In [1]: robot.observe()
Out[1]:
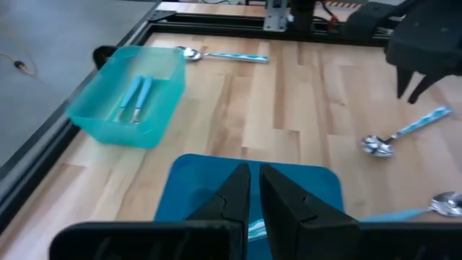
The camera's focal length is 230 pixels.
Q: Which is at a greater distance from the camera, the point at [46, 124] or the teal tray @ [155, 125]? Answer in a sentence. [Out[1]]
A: Comparing the point at [46, 124] with the teal tray @ [155, 125], the object at greater depth is the point at [46, 124].
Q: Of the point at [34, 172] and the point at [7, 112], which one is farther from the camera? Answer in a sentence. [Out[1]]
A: Of the point at [7, 112] and the point at [34, 172], the more distant from the viewpoint is the point at [7, 112].
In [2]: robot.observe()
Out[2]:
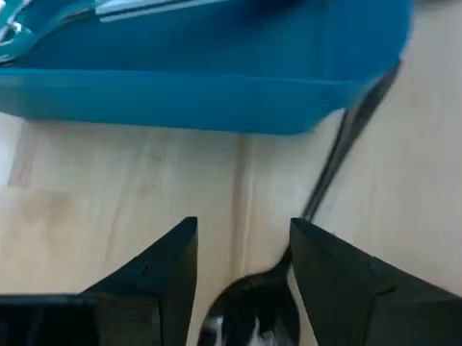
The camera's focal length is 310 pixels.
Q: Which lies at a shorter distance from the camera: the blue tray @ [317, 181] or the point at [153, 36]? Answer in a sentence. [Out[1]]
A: Of the blue tray @ [317, 181] and the point at [153, 36], the one in front from the camera's view is the blue tray @ [317, 181].
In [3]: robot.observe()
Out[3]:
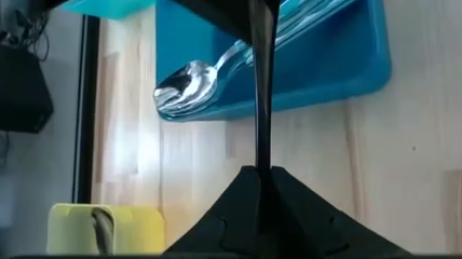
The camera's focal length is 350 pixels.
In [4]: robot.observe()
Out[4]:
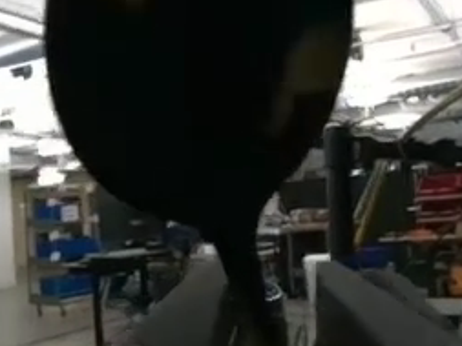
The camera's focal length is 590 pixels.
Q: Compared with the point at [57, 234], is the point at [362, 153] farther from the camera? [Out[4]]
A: No.
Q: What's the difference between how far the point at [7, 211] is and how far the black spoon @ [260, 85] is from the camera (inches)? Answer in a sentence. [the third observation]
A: Along the depth axis, the point at [7, 211] lies beyond the black spoon @ [260, 85] by 98.0 in.
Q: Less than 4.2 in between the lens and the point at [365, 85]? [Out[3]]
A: No.
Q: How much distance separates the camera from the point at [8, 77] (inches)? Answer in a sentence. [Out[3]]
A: The point at [8, 77] lies at roughly 89.3 in from the camera.
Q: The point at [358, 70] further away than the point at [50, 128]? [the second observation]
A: No.
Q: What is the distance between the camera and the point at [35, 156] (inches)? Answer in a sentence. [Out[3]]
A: The camera is separated from the point at [35, 156] by 95.2 in.
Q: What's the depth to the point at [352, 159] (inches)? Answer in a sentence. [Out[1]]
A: The z-distance from the camera to the point at [352, 159] is 13.4 in.
